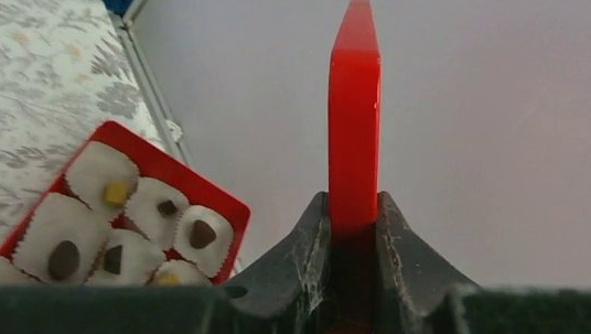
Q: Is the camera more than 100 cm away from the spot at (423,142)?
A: no
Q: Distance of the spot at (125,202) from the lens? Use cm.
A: 55.7 cm
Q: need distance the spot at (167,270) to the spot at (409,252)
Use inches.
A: 19.3 in
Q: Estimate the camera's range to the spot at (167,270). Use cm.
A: 54.4 cm
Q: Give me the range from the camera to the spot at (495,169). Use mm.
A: 444 mm
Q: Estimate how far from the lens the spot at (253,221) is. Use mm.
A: 668 mm
